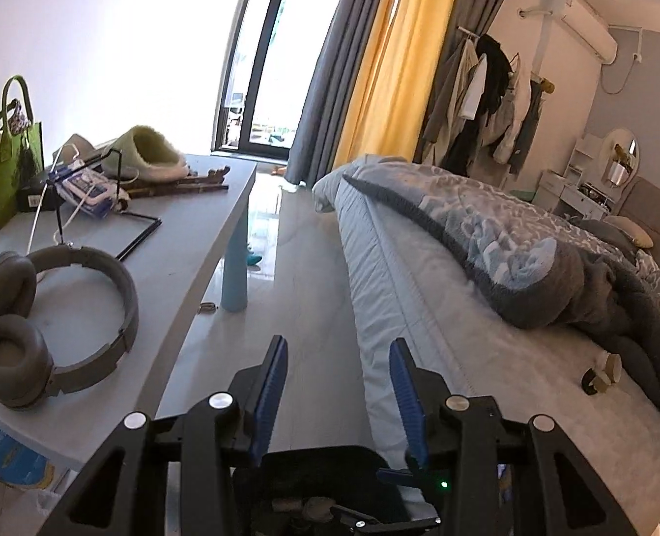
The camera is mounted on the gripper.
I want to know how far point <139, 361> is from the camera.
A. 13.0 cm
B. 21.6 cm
B
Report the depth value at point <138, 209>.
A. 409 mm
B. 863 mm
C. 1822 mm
A
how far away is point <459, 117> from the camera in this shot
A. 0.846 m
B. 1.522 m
B
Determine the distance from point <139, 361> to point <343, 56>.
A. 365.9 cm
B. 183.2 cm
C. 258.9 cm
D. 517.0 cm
B
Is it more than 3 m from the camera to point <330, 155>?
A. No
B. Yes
A
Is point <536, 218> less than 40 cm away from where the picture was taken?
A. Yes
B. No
B
